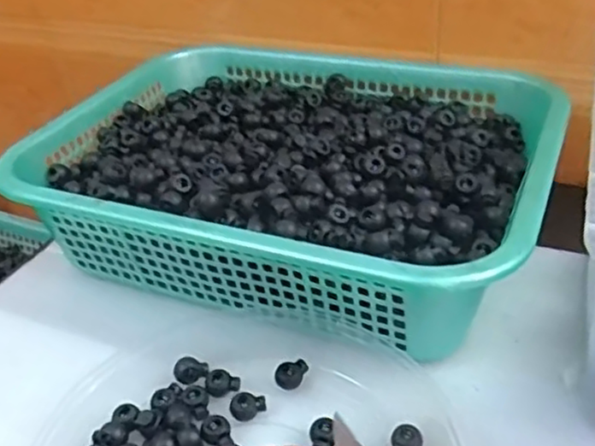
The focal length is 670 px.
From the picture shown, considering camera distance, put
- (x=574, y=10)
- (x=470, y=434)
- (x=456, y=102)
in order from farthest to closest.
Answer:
(x=456, y=102)
(x=574, y=10)
(x=470, y=434)

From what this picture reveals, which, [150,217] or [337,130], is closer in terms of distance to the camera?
[150,217]

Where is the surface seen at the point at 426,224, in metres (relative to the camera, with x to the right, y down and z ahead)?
(0.081, 0.001, 0.425)

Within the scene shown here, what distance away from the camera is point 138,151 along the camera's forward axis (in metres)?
0.561

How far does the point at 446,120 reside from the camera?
1.849 feet

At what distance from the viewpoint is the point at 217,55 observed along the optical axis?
676 mm

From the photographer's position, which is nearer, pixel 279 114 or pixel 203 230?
pixel 203 230

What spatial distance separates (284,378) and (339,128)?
0.732 feet

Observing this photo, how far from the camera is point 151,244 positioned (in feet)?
1.520

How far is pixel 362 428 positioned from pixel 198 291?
6.10 inches

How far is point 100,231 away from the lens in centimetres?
48.0

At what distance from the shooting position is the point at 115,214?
45.3cm

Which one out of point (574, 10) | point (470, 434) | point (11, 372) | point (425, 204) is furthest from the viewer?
point (574, 10)

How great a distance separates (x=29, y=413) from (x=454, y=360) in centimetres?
30.0

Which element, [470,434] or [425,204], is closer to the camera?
[470,434]

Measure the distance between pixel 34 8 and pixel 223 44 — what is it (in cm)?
25.1

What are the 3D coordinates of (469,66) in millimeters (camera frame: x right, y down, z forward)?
(151, -138, 595)

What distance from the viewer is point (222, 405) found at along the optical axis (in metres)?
0.425

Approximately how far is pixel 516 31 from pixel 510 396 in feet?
1.018

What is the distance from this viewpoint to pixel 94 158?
54.8 cm

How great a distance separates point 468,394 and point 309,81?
1.125 ft

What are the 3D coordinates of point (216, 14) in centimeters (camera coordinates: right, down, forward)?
(-8.2, -21.1, 68.5)

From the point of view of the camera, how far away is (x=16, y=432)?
46.8 centimetres
